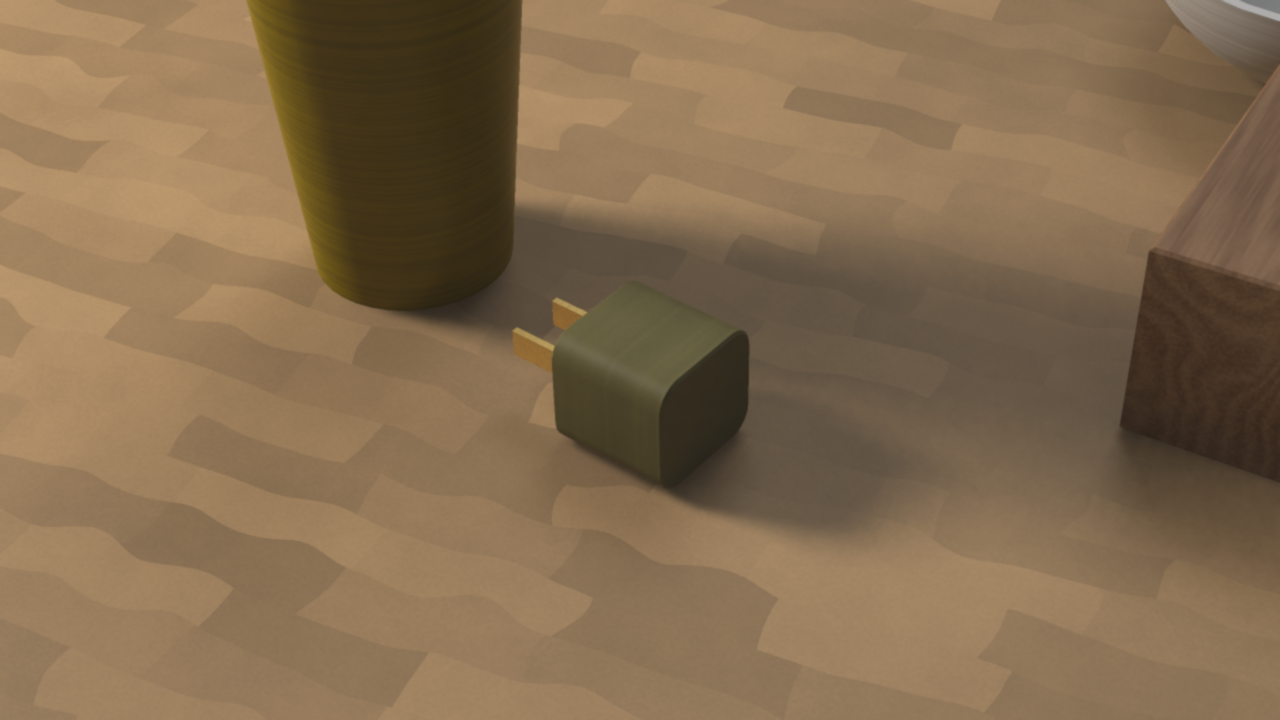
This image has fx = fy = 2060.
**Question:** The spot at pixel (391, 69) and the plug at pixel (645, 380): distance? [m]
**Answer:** ~0.082m

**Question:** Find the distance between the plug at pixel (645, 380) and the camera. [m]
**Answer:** ~0.398m

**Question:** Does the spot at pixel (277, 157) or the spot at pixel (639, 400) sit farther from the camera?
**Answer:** the spot at pixel (277, 157)

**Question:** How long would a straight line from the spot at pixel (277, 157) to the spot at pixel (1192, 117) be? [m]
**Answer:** ~0.229m

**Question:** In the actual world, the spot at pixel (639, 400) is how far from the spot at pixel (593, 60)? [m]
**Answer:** ~0.169m

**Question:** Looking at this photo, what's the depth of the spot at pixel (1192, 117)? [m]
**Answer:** ~0.515m

